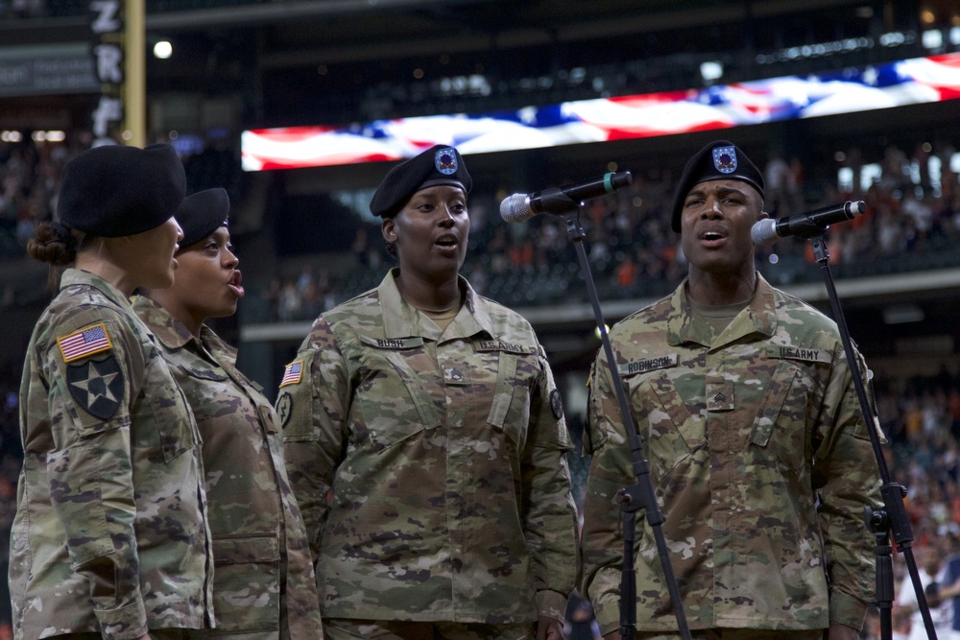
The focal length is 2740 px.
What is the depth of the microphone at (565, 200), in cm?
717.6
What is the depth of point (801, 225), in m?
7.32
